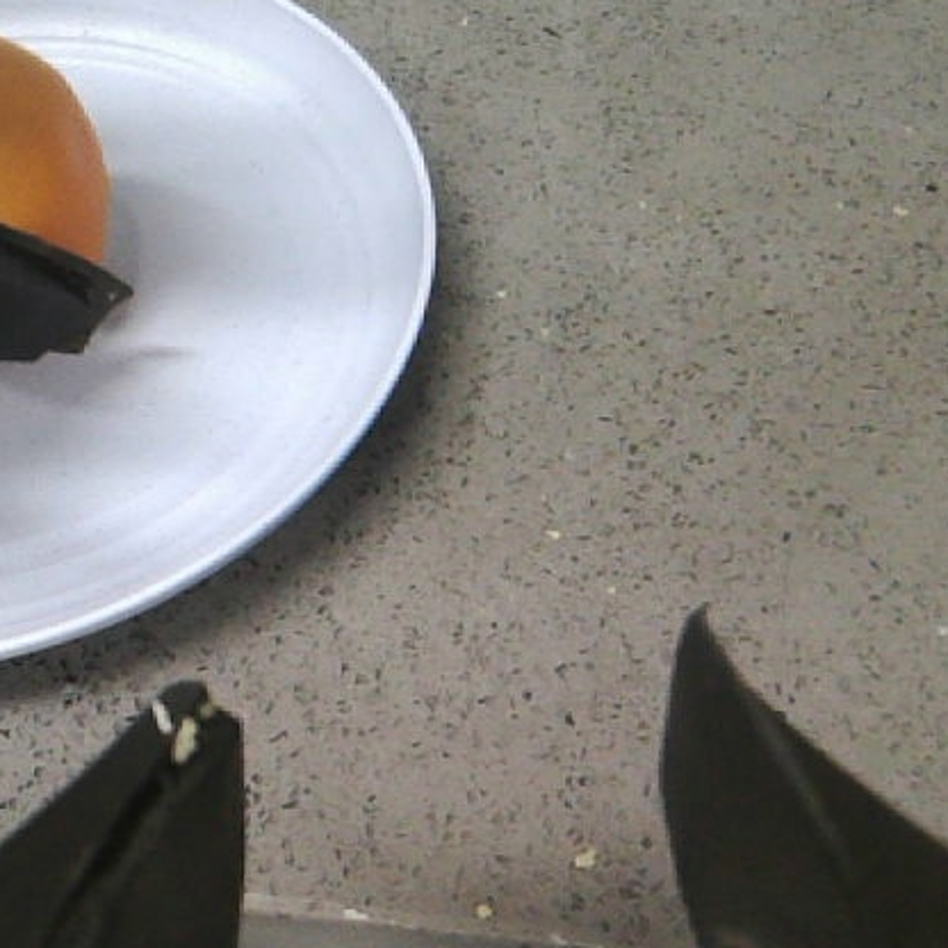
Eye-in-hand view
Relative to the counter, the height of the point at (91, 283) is 4.0 centimeters.
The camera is 23.2 centimeters above the counter.
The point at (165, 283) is 0.0 centimeters above the counter.
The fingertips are 11.7 centimeters off the counter.
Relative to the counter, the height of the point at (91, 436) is 0.0 centimeters.
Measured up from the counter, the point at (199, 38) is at 1.8 centimeters.
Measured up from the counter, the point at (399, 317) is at 2.0 centimeters.
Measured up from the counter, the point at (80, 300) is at 4.1 centimeters.
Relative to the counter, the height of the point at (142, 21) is 1.7 centimeters.
